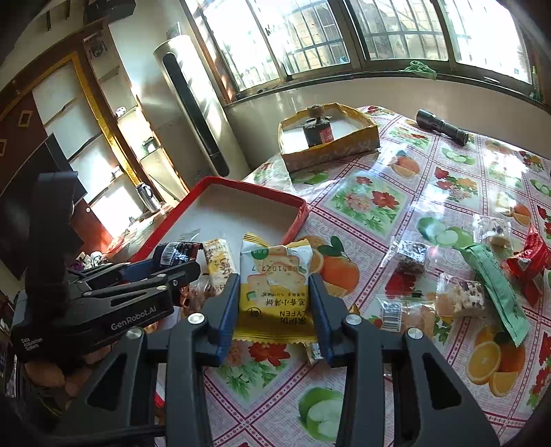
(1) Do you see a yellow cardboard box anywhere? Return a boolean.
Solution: True
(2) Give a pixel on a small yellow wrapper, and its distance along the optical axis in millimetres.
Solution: (313, 350), 163 millimeters
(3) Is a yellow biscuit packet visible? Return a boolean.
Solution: True
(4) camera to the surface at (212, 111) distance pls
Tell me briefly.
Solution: Somewhere near 1633 millimeters.
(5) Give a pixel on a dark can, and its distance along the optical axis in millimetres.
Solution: (318, 132), 371 millimeters
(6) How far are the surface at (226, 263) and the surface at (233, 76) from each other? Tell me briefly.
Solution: Estimated: 2131 millimeters.
